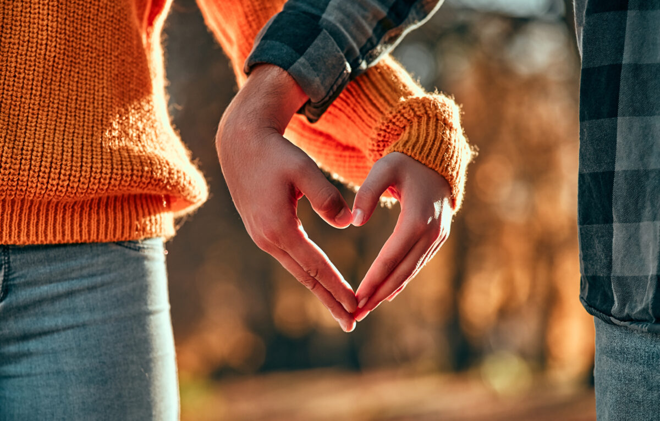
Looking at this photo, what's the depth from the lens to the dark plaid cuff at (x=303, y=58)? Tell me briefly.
62.0 cm.
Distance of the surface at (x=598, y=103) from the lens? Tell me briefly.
About 55.0 cm from the camera.
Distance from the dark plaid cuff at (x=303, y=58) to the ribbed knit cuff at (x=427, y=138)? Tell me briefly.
About 10.9 cm.
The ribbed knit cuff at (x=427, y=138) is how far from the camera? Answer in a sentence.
The camera is 59.1 cm from the ribbed knit cuff at (x=427, y=138).
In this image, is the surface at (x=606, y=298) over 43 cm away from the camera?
yes
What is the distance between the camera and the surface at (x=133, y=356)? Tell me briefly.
The surface at (x=133, y=356) sits about 61.6 cm away.
